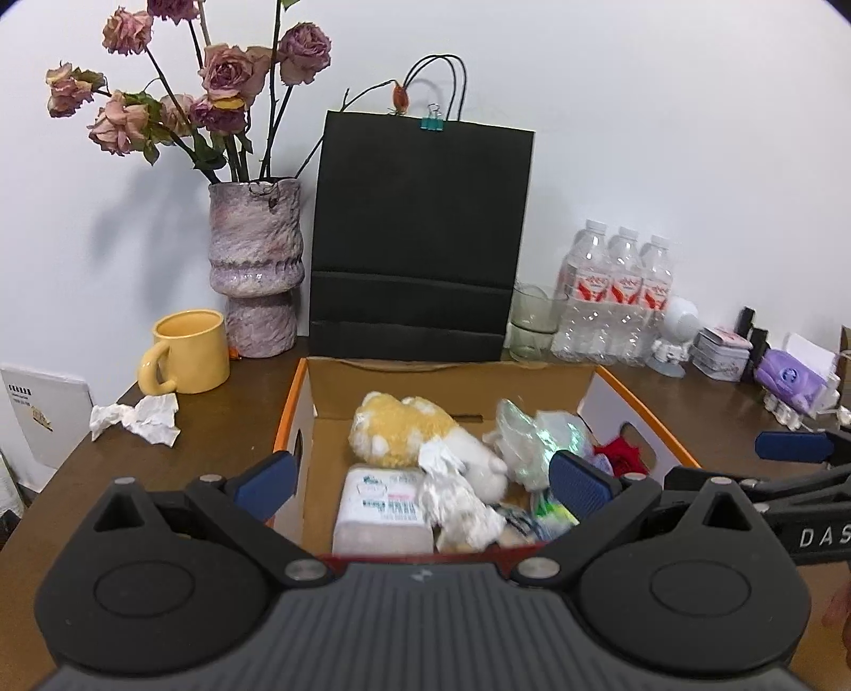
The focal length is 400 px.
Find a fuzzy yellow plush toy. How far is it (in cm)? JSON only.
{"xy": [388, 432], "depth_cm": 28.0}
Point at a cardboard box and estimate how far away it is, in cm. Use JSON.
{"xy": [326, 394], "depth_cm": 39.7}
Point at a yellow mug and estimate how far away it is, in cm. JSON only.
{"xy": [190, 348], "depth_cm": 39.8}
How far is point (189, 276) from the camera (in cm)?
57.0
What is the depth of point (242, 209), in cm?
41.7
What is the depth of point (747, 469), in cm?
36.6
